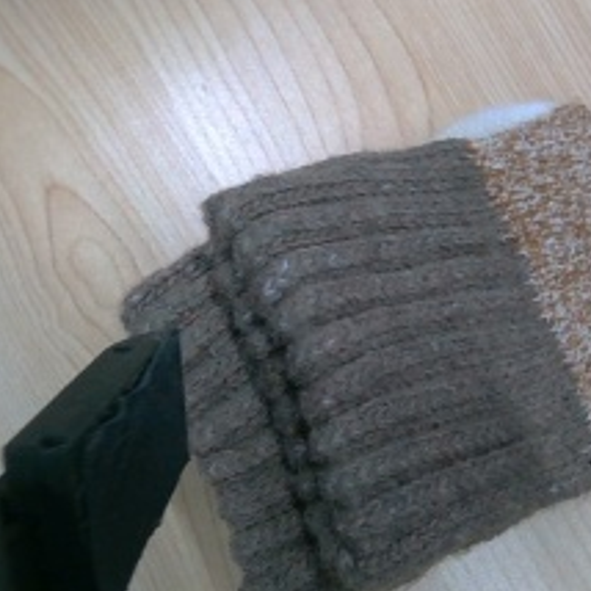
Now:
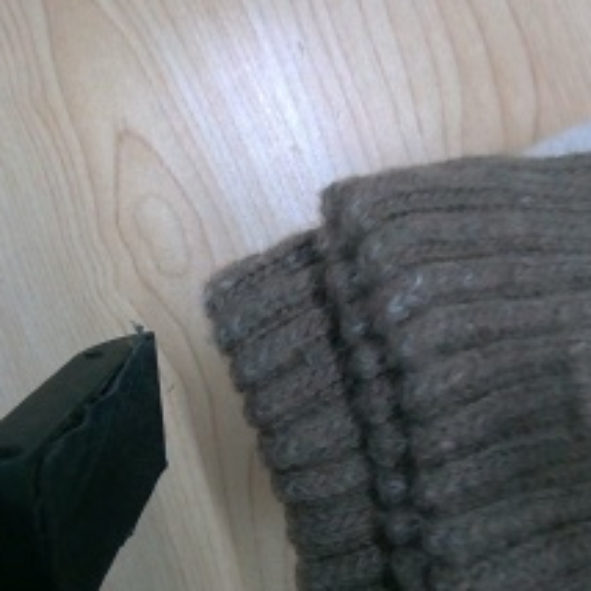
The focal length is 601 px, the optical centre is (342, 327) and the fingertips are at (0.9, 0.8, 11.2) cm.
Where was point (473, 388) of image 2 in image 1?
[348, 350]
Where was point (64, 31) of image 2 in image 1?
out of view
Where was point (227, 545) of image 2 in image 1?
[193, 548]
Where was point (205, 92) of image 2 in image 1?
[122, 140]
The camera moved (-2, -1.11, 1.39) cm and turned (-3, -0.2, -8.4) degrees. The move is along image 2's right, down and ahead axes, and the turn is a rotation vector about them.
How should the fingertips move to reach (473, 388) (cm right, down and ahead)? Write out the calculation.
Same point in image 1: (348, 350)
Lens distortion: small
Corrected for the turn = (348, 350) rotated by (3, 0.2, 8.4) degrees = (349, 319)
Shift in x = 349 − 473 = -124 px
Pixels from centre = 349 − 342 = 7 px
Depth = (focal length × move right − pixels from centre × move ahead) ÷ shift = (601 × (-2) − 7 × 1.39) ÷ (-124) = (-1202 − 9.73) ÷ (-124) = -1211.73 ÷ (-124) = 9.8 cm
Right of the camera = (x − centre x) × depth ÷ focal length = (473 − 342) × 9.8 ÷ 601 = 2.1 cm
Down from the camera = (y − centre y) × depth ÷ focal length = (388 − 327) × 9.8 ÷ 601 = 1.0 cm
From the fingertips = (right, down, depth) − fingertips = (2.1, 1.0, 9.8) − (0.9, 0.8, 11.2) = (1.2, 0.2, -1.4) cm
Between the fingers? yes
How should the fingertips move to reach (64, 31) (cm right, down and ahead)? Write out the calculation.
Same point in image 1: out of view, so can't triangulate
Depth by eye ≈ 17.0 cm
Right of the camera = (x − centre x) × depth ÷ focal length = (64 − 342) × 17.0 ÷ 601 = -7.9 cm
Down from the camera = (y − centre y) × depth ÷ focal length = (31 − 327) × 17.0 ÷ 601 = -8.4 cm
From the fingertips = (right, down, depth) − fingertips = (-7.9, -8.4, 17.0) − (0.9, 0.8, 11.2) = (-8.8, -9.2, 5.8) cm
Between the fingers? no
